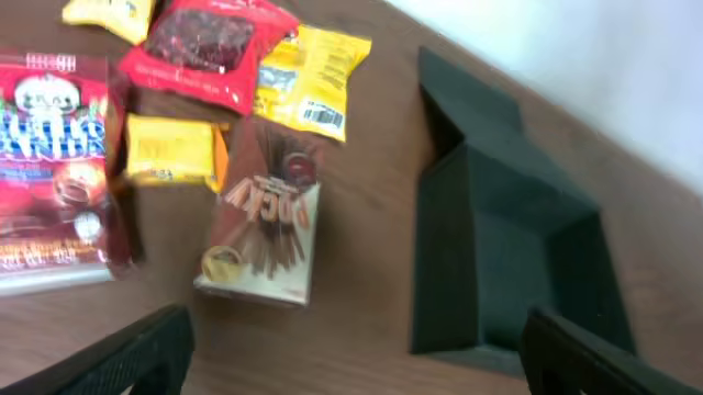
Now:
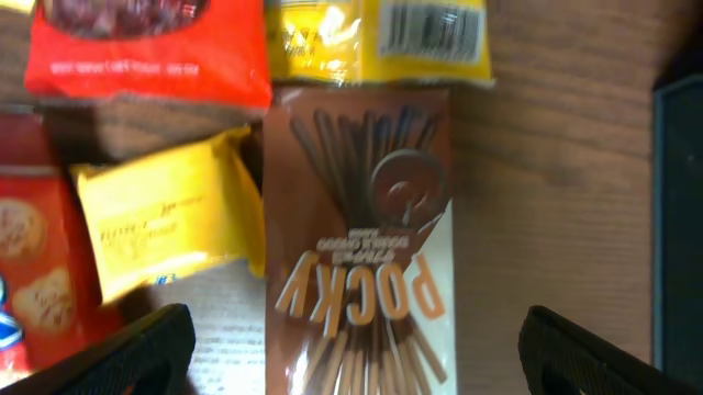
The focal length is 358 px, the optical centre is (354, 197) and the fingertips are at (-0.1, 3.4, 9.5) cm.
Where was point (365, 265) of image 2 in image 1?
[274, 193]
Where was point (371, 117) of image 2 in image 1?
[290, 137]
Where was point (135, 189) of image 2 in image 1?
[164, 129]
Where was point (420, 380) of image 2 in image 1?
[291, 255]
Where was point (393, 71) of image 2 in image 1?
[303, 126]
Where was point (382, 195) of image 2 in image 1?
[289, 167]
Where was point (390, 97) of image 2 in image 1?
[300, 133]
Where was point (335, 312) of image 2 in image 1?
[255, 209]
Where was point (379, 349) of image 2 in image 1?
[273, 234]
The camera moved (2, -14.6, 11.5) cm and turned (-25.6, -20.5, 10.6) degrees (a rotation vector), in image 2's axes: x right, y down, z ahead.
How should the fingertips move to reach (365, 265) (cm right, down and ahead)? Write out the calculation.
In image 1: (274, 193)
Lens distortion: small
Corrected for the turn = (274, 193) rotated by (25.6, 20.5, -10.6) degrees = (388, 26)
Parallax in y = 26 - 265 = -239 px
Pixels from centre = 26 - 197 = -171 px
Depth = (focal length · move down - pixels from centre · move ahead) / parallax = (358 · (-14.6) - (-171) · 11.5) / (-239) = (-5226.8 - (-1966.5)) / (-239) = -3260.3 / (-239) = 13.6 cm
Right of the camera = (x - centre x) · depth / focal length = (365 - 354) · 13.6 / 358 = 0.4 cm
Down from the camera = (y - centre y) · depth / focal length = (265 - 197) · 13.6 / 358 = 2.6 cm
From the fingertips = (right, down, depth) - fingertips = (0.4, 2.6, 13.6) - (-0.1, 3.4, 9.5) = (0.5, -0.8, 4.1) cm
Would the fingertips close on that exact spot? no
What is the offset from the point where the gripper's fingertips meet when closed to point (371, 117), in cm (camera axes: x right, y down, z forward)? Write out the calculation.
In image 1: (290, 137)
Lens distortion: small
Corrected for the turn = (290, 137) rotated by (25.6, 20.5, -10.6) degrees = (392, -51)
Parallax in y = -51 - 117 = -168 px
Pixels from centre = -51 - 197 = -248 px
Depth = (focal length · move down - pixels from centre · move ahead) / parallax = (358 · (-14.6) - (-248) · 11.5) / (-168) = (-5226.8 - (-2852)) / (-168) = -2374.8 / (-168) = 14.1 cm
Right of the camera = (x - centre x) · depth / focal length = (371 - 354) · 14.1 / 358 = 0.7 cm
Down from the camera = (y - centre y) · depth / focal length = (117 - 197) · 14.1 / 358 = -3.2 cm
From the fingertips = (right, down, depth) - fingertips = (0.7, -3.2, 14.1) - (-0.1, 3.4, 9.5) = (0.8, -6.6, 4.6) cm
Would the fingertips close on that exact spot? no
